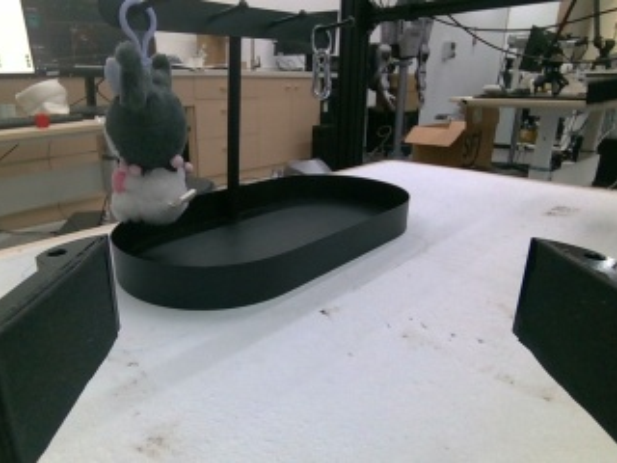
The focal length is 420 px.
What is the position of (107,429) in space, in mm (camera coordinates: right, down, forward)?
(-83, 81, 165)

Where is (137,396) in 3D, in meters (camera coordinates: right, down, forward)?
(-0.078, 0.075, 0.184)

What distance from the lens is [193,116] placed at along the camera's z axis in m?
2.783

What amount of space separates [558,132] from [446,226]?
1950mm

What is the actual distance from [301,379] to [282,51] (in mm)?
3598

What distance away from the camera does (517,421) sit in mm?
183

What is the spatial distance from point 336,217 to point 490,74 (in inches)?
155.73

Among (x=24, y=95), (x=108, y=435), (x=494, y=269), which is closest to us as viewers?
(x=108, y=435)

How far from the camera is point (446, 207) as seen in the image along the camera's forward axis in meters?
0.494

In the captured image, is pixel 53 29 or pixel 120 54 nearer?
pixel 120 54

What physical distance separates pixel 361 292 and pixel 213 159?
2.826 meters

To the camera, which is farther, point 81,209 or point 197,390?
point 81,209

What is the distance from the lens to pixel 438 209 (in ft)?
1.601

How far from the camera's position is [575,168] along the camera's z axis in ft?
7.530

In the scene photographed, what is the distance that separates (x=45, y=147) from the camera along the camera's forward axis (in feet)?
6.849

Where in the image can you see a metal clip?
[321, 60]

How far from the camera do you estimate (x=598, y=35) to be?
190.7cm

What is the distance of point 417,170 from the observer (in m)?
0.691
